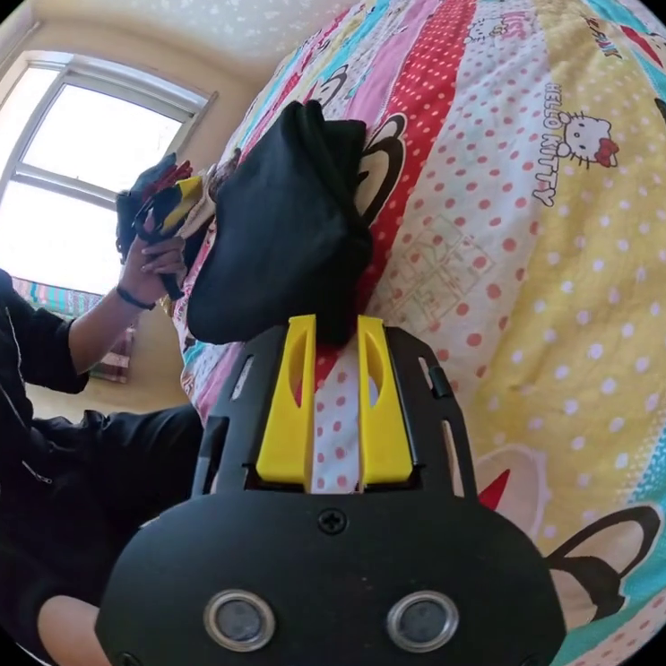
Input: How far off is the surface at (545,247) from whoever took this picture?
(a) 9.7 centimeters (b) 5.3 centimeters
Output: (a) 9.7 centimeters
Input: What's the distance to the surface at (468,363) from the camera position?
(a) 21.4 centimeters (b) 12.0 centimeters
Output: (b) 12.0 centimeters
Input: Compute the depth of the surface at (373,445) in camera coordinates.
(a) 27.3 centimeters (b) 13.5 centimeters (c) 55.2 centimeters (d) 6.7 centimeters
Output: (d) 6.7 centimeters
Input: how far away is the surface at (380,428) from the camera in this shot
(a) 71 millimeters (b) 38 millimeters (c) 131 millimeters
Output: (a) 71 millimeters
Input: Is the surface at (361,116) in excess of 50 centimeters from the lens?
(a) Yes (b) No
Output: (b) No
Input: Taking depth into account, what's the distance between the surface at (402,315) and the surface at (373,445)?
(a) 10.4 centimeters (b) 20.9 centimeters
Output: (a) 10.4 centimeters
